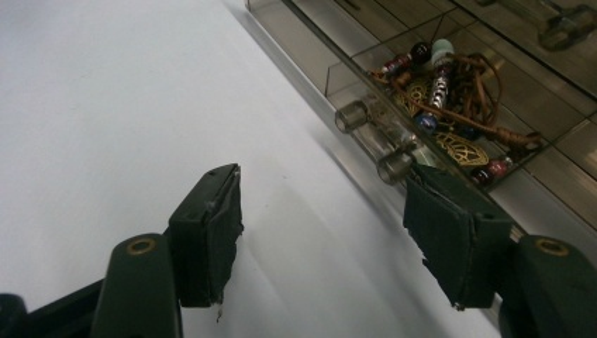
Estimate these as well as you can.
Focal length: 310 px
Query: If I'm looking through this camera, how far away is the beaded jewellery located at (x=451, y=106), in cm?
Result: Maybe 12.2 cm.
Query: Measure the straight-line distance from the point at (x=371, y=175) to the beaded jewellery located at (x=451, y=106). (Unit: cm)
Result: Just about 4.2 cm.
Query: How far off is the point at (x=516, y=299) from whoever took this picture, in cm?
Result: It's about 6.1 cm away.
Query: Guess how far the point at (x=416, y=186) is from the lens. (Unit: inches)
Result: It's roughly 3.3 in from the lens.
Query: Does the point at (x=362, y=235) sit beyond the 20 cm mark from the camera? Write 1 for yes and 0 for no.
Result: 0
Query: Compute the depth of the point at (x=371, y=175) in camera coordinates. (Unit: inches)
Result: I'd say 5.0 in.
